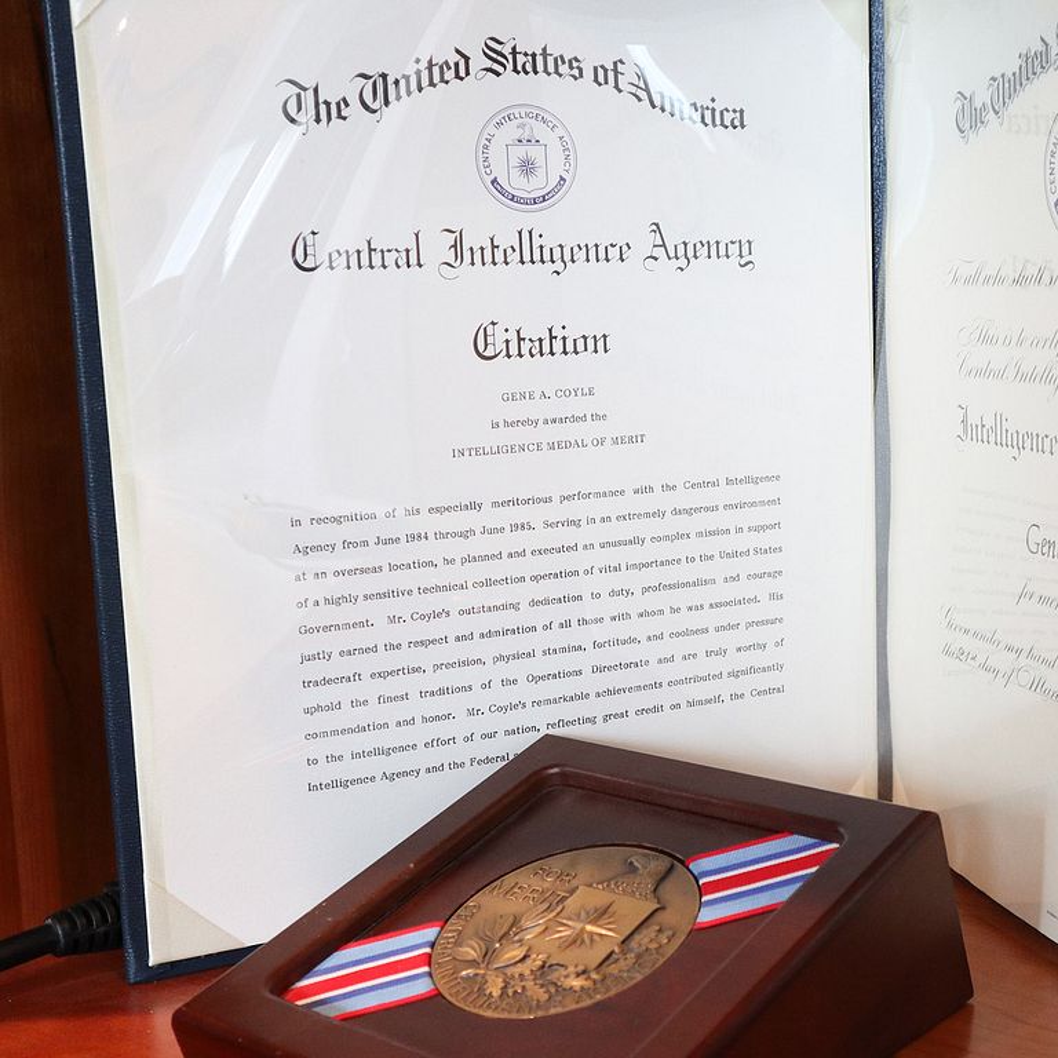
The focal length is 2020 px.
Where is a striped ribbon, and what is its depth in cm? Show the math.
Location: (411, 949)
Edges: (287, 999), (832, 854)
Apparent size = sqrt((832 - 287)**2 + (999 - 854)**2) = 564 px
Physical size ~ 15.0 cm
Distance = focal length * physical size / apparent size = 2020 * 15.0 / 564 = 53.7 cm
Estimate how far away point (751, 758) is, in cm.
65.9
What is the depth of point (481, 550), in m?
0.616
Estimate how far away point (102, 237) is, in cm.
56.9
